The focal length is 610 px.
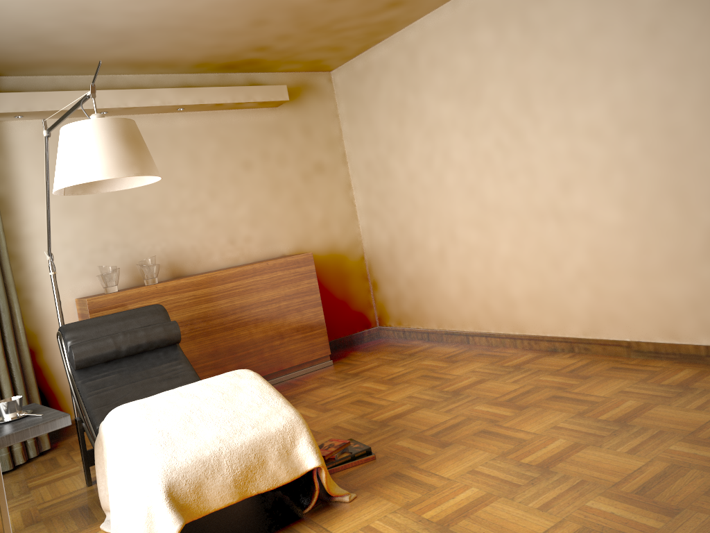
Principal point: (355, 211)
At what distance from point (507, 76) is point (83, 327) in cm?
297

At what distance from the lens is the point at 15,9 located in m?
3.19

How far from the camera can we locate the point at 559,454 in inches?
95.7

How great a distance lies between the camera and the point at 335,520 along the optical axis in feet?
7.31

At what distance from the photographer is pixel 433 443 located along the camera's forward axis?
2.80 m

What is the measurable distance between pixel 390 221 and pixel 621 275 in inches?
83.6

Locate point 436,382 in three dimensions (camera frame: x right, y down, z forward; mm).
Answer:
(501, 1054, 3768)

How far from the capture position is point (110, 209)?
14.6 feet

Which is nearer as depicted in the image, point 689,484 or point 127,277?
point 689,484

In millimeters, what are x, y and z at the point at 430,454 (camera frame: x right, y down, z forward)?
(332, 1061, 2676)

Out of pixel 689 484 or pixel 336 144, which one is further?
pixel 336 144

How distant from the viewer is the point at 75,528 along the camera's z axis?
2.59 meters

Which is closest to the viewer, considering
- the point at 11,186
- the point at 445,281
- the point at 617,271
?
the point at 617,271

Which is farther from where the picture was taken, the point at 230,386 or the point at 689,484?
the point at 230,386

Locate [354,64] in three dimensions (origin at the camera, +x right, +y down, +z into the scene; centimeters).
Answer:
(0, -128, 534)

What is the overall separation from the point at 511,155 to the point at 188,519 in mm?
2935

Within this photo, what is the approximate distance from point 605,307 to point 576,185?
0.75 metres

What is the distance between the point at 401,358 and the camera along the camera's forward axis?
458 centimetres

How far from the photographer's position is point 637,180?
11.0 feet

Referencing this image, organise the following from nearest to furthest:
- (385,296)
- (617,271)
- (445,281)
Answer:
(617,271) < (445,281) < (385,296)

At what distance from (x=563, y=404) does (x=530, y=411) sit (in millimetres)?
168

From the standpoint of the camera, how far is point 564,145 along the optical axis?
146 inches

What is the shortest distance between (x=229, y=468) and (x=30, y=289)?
105 inches
